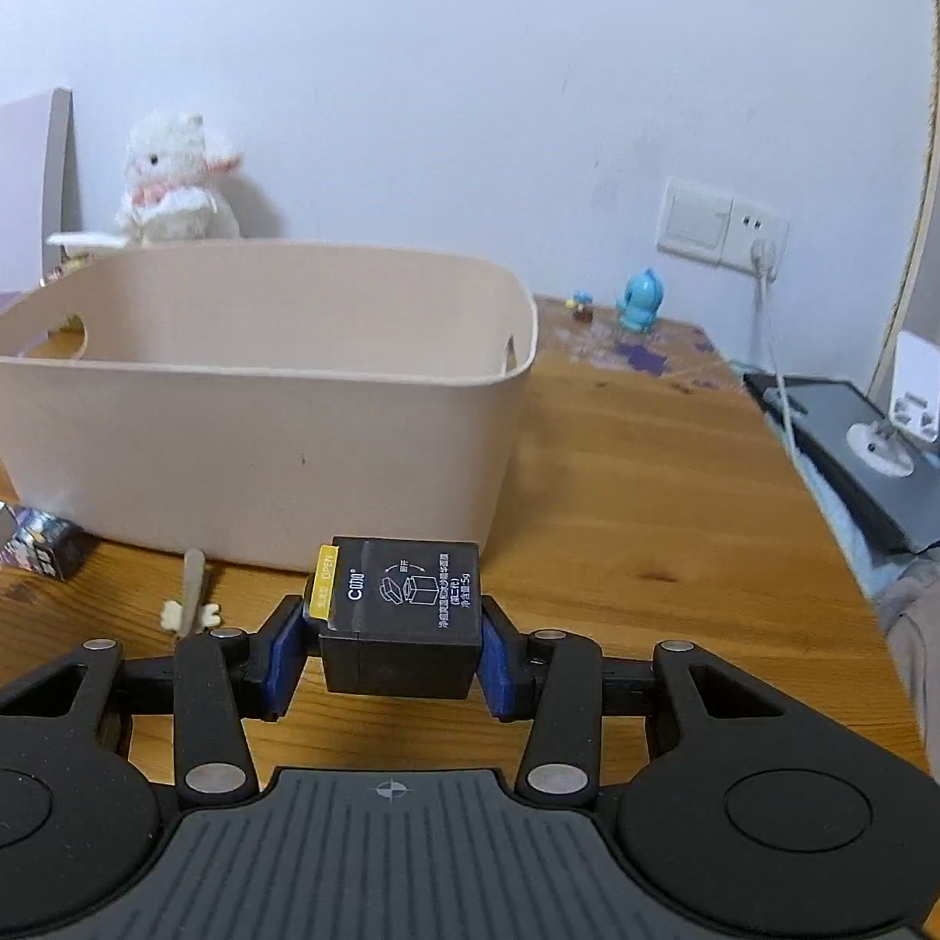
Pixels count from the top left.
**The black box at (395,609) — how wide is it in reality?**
37 mm

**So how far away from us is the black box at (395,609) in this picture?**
122 mm

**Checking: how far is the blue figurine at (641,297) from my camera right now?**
573 mm

